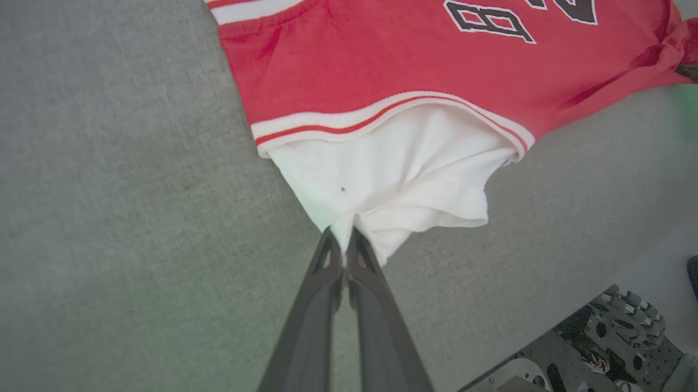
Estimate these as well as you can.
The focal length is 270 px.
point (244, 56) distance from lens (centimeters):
13.5
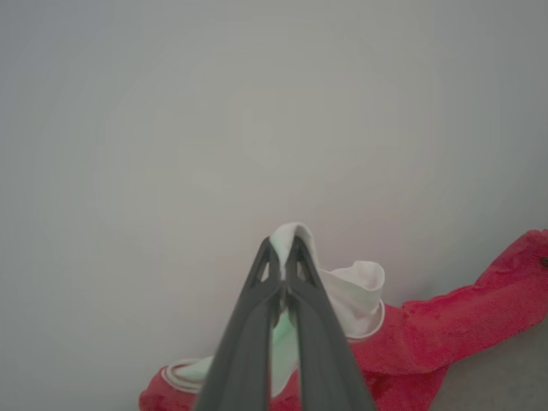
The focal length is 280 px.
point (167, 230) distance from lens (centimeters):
25.0
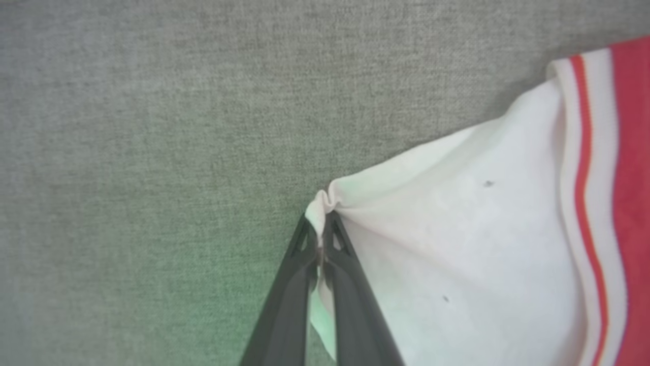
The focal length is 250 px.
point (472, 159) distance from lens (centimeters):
8.1
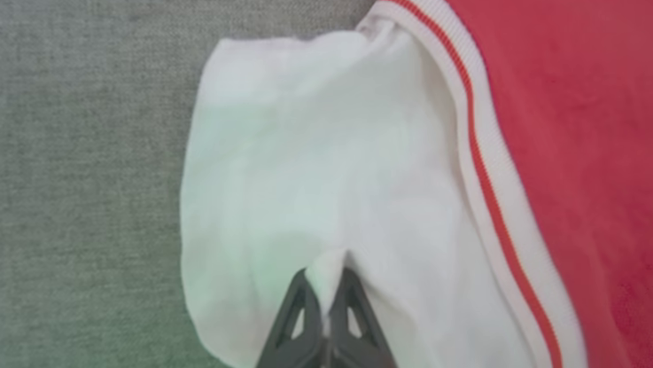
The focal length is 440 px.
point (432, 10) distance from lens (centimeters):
11.6
